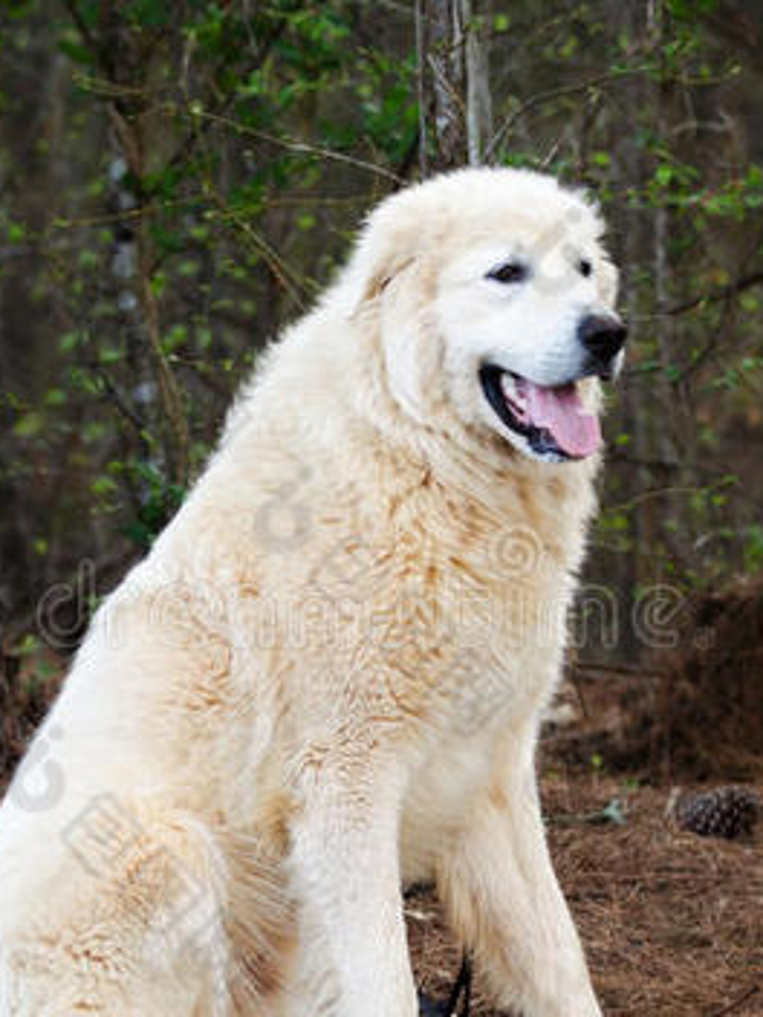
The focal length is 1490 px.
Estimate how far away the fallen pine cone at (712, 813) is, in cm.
531.2
